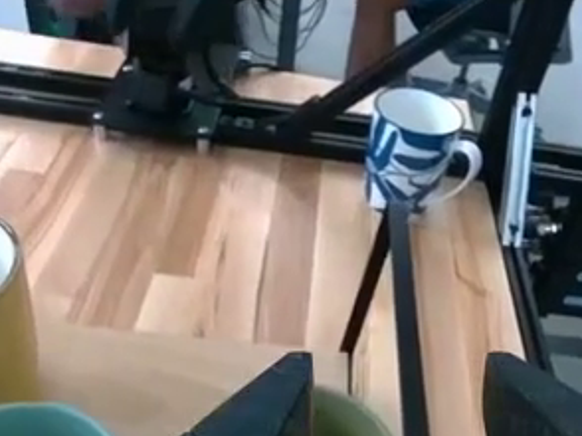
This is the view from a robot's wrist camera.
To pick up the blue-flowered mug @ (x=416, y=117), how wide is it across? Approx. 10.5 centimetres.
